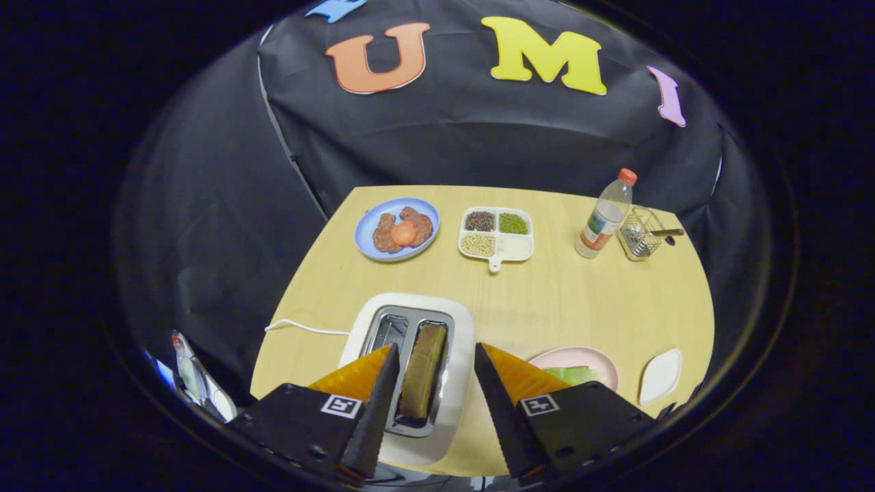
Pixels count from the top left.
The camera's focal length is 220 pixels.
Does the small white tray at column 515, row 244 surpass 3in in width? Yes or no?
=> yes
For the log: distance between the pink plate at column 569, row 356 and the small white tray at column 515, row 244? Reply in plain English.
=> Looks like 11in.
